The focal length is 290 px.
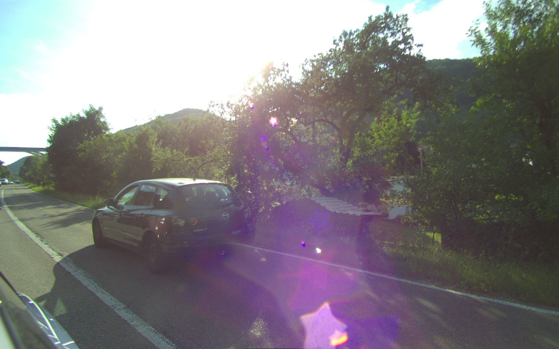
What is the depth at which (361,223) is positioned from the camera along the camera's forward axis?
26.5 ft

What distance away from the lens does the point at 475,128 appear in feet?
19.0

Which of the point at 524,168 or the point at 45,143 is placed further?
the point at 45,143

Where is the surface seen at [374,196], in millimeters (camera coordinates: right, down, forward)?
(3435, 757, 10002)

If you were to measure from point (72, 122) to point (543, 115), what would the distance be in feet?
111

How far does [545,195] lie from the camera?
13.8 feet

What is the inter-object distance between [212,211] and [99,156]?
23.3 m

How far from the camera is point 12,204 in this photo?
58.6ft

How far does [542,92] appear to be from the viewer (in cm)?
462

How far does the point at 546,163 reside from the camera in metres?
4.58

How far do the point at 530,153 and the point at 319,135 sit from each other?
29.9 feet

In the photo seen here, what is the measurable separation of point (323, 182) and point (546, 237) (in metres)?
6.02

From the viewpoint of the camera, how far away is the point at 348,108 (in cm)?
1091

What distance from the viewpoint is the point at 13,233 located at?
26.1ft

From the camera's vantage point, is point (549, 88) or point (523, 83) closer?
point (549, 88)

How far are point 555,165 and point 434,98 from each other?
368cm

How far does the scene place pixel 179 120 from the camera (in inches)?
849

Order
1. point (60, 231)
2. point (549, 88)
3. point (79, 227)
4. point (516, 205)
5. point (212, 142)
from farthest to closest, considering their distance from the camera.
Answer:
1. point (212, 142)
2. point (79, 227)
3. point (60, 231)
4. point (516, 205)
5. point (549, 88)

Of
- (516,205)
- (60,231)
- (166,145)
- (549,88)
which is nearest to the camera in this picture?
(549,88)

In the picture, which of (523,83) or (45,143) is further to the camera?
(45,143)

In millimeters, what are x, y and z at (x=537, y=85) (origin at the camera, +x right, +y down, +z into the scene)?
(4326, -1418, 4785)

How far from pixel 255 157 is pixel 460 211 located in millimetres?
5828

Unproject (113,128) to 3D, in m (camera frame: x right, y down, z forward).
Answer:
(-17.90, -4.79, 32.16)
